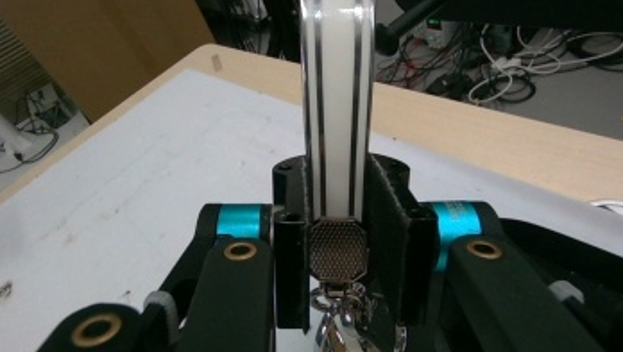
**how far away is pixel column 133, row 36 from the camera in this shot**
174.2 cm.

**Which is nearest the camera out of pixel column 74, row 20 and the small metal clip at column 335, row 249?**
The small metal clip at column 335, row 249.

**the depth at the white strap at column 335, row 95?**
9.1 cm.

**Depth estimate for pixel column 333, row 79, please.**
9.0 cm.

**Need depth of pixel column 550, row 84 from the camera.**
123.9 cm.

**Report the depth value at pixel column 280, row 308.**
8.4 cm.

